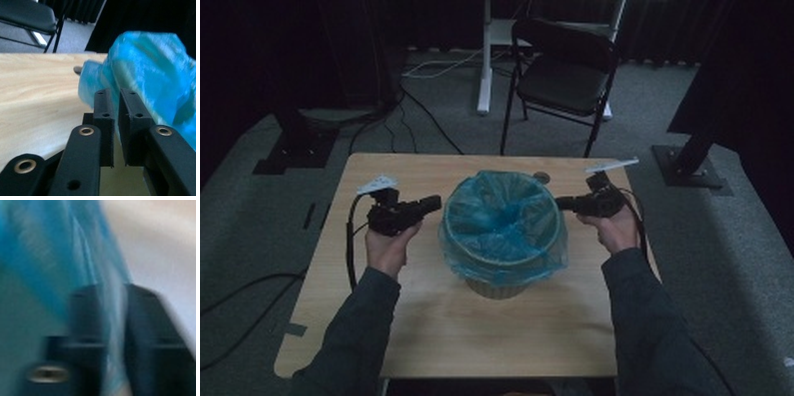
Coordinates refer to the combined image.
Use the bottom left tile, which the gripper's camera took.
Question: Need depth of the spot at (106, 200) from the camera. A rough figure will do. Say it as you would aloud.
Answer: Thirty-seven centimetres.

Question: Can you see whether the spot at (87, 311) or the spot at (164, 277) is farther from the camera?
Answer: The spot at (164, 277).

Question: Which object lies further away from the lens, the spot at (145, 321) or the spot at (195, 200)?
Answer: The spot at (195, 200).

Question: How much distance separates the camera from the spot at (140, 366)? A rough figure will do. Say it as you would aloud.
Answer: Eight centimetres.

Question: What is the distance between the camera and the spot at (149, 227)? A rough figure will do. Say it as you would aloud.
Answer: Thirty-three centimetres.

